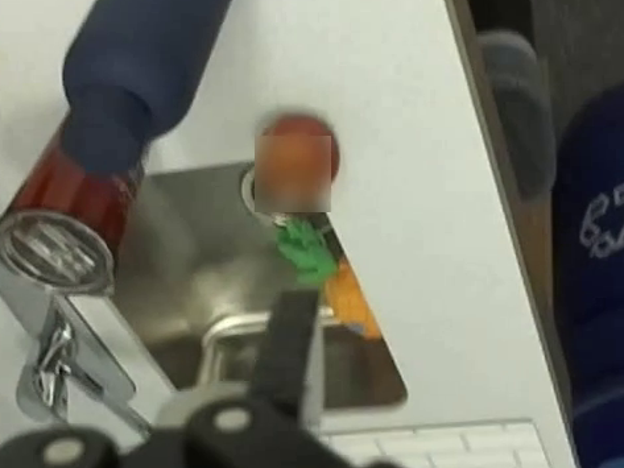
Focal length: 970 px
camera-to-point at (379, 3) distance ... 68 centimeters
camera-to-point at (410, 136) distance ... 77 centimeters
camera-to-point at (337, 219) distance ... 86 centimeters
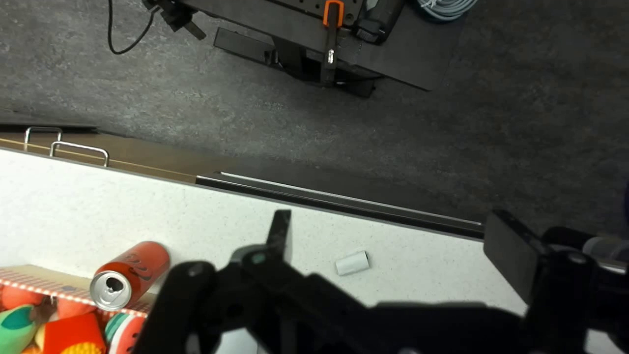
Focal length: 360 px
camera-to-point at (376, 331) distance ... 8 centimeters
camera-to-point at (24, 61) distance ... 151 centimeters
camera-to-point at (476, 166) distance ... 153 centimeters
